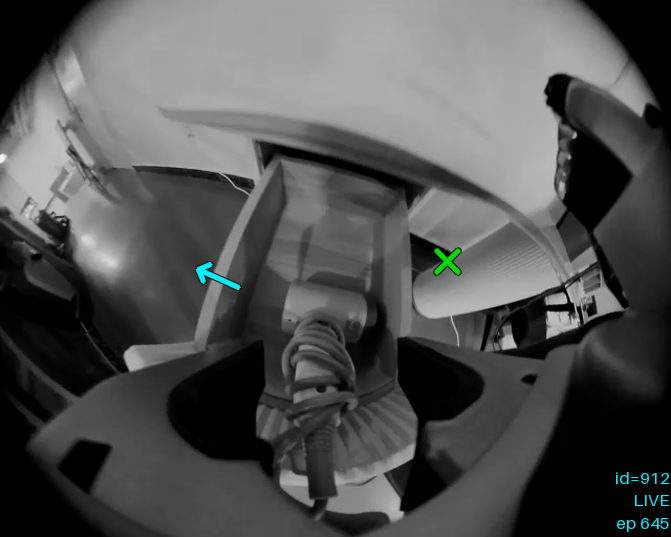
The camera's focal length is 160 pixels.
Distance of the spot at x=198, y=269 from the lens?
around 78.0 cm
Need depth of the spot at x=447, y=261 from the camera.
around 70.2 cm
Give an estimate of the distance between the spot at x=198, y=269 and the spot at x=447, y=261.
around 139.5 cm
